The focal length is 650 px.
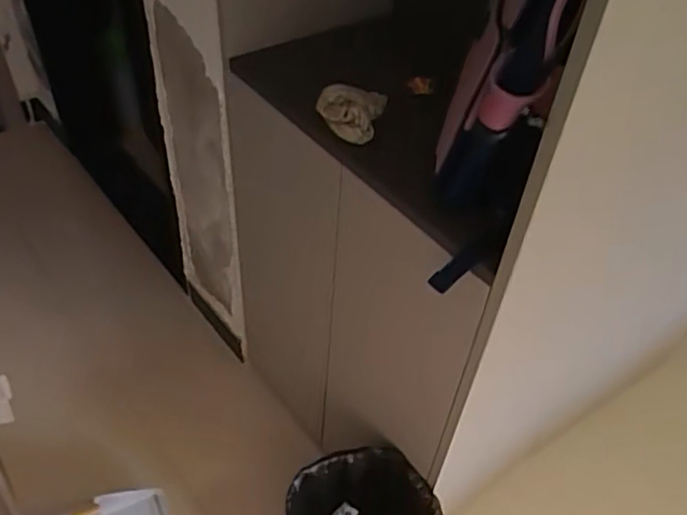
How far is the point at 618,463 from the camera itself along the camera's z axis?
130.3 cm

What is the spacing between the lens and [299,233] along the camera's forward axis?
1.182m

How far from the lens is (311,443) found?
1546 millimetres

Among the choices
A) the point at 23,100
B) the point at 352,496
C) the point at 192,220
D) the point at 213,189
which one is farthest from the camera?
the point at 23,100

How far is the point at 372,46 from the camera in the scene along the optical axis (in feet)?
3.509

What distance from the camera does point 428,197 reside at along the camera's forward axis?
775 mm

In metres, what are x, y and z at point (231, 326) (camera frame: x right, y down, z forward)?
(-0.259, 0.160, 1.513)

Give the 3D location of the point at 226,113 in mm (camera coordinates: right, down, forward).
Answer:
(-194, -238, 1105)

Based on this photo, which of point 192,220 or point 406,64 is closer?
point 406,64

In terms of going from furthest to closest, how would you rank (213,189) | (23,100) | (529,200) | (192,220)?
(23,100) > (192,220) > (213,189) > (529,200)

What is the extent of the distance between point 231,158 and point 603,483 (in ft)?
3.159

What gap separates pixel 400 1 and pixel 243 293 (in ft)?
2.345

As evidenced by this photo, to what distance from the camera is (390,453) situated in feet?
3.465

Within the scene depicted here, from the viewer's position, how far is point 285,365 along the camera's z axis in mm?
1495

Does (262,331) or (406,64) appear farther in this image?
(262,331)

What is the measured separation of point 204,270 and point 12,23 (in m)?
1.089

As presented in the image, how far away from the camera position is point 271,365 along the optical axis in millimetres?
1527

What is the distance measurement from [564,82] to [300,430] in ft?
3.978

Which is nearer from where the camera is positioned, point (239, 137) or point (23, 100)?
point (239, 137)

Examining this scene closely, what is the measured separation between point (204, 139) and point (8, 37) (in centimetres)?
117.1

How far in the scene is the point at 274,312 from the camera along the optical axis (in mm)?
1409

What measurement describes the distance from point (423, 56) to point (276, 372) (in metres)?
0.791

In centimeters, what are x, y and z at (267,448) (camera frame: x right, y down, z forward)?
(-20.5, 51.8, 174.9)
